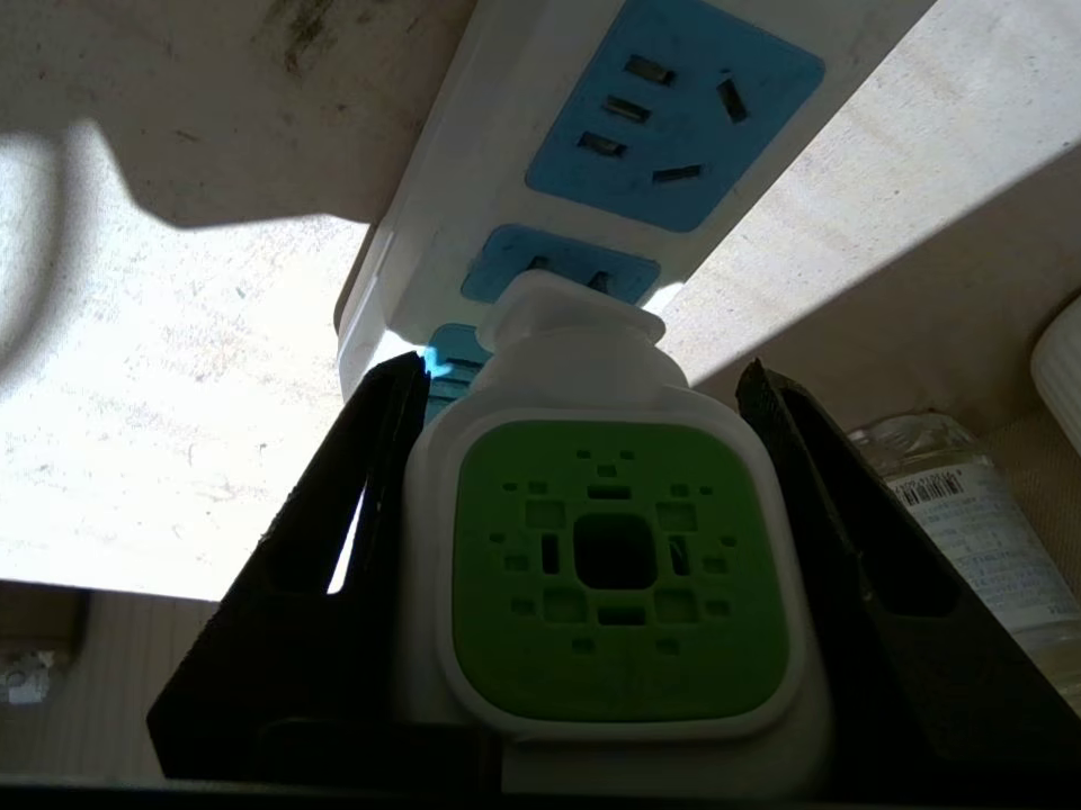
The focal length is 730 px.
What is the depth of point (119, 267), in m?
0.150
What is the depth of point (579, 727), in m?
0.071
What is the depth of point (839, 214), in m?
0.172
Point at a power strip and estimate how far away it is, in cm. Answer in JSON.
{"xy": [625, 116], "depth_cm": 11.5}
